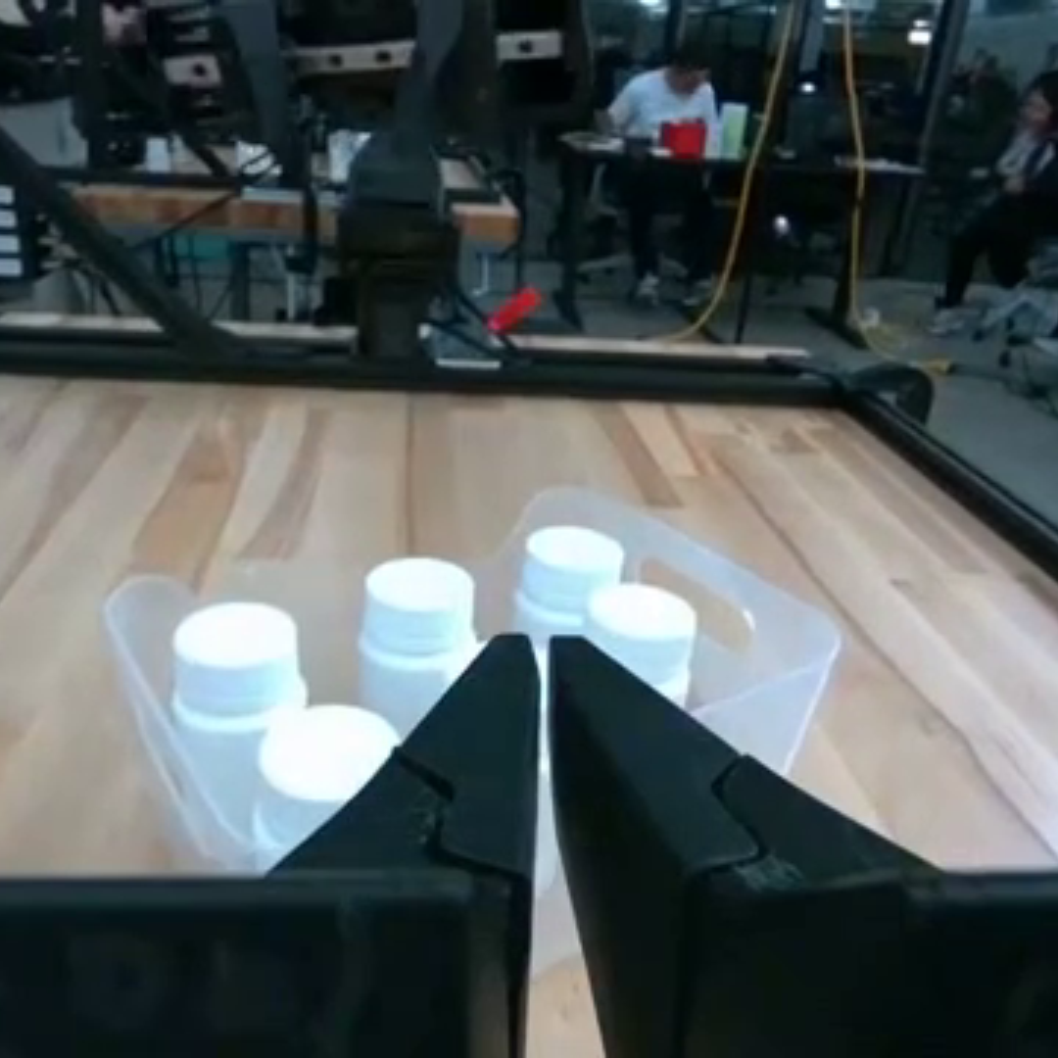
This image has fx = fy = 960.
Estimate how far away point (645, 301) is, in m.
4.21
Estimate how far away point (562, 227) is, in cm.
399.4
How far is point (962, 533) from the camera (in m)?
0.57
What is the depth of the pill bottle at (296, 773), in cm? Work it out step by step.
Real size ≈ 3.8 cm
Edges: (254, 816), (362, 708)
Size in pixels = √((362 - 254)² + (816 - 708)²) = 153 px
Depth = focal length · real size / size in pixels = 960 · 3.8 / 153 = 23.8 cm
